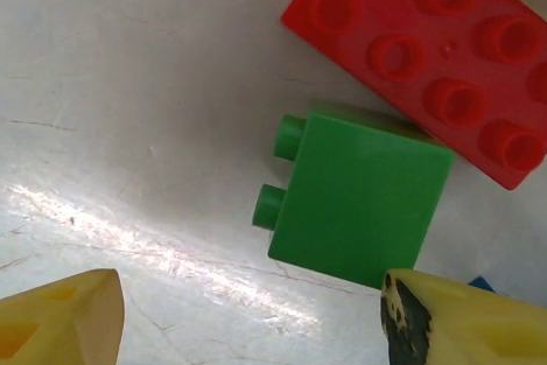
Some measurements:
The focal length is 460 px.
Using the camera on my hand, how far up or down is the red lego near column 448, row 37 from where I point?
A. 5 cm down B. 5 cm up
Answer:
B. 5 cm up
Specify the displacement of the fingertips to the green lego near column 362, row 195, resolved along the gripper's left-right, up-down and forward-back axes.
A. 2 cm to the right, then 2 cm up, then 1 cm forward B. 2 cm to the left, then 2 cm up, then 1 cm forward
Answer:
A. 2 cm to the right, then 2 cm up, then 1 cm forward
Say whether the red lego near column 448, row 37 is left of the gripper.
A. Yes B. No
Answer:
B. No
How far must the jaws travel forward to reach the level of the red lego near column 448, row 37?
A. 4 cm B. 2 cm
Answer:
B. 2 cm
